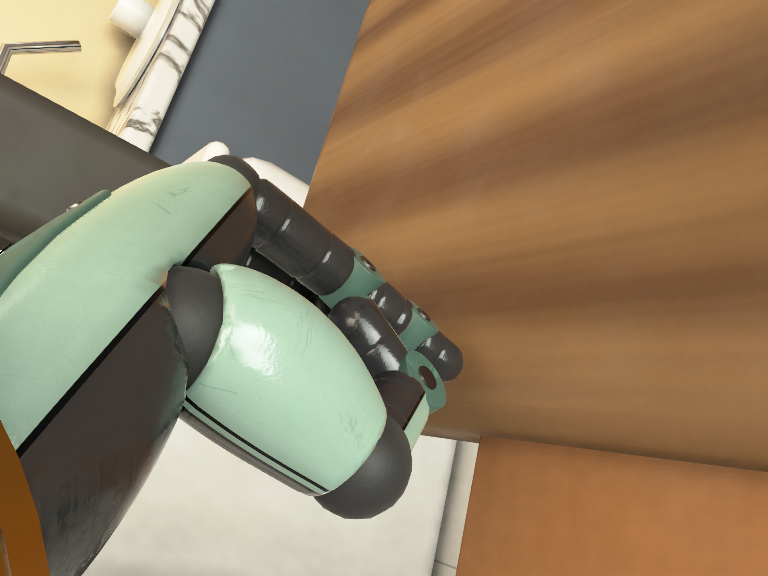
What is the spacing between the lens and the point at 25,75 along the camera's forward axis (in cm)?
110.0

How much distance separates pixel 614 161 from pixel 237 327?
138 millimetres

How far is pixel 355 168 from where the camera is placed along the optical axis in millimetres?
298

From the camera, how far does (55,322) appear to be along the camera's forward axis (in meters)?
0.060

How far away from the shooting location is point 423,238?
0.749 feet

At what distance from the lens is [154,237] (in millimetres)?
79

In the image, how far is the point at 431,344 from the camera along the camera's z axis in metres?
0.146

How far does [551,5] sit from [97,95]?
3.962 feet

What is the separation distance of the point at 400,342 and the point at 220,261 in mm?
48

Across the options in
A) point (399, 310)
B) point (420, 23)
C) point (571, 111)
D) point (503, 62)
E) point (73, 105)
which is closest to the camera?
point (399, 310)

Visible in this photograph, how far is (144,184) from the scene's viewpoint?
92mm

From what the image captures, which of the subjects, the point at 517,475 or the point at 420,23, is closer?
the point at 517,475

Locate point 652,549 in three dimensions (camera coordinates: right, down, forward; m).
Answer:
(0.065, 0.063, 0.135)

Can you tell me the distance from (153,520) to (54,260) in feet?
2.930

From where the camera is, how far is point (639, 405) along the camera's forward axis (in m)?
0.137

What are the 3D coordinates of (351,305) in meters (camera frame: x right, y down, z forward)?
(-0.007, 0.004, 0.122)

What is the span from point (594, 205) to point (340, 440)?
0.121 metres

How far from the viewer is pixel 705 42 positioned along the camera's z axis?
0.163 m

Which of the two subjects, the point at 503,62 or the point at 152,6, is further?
the point at 152,6

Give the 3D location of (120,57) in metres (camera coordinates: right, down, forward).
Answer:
(-0.577, -0.505, 1.222)

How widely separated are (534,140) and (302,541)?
953 millimetres

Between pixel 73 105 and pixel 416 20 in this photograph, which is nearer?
pixel 416 20

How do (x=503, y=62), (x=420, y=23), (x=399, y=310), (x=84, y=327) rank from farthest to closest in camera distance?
1. (x=420, y=23)
2. (x=503, y=62)
3. (x=399, y=310)
4. (x=84, y=327)
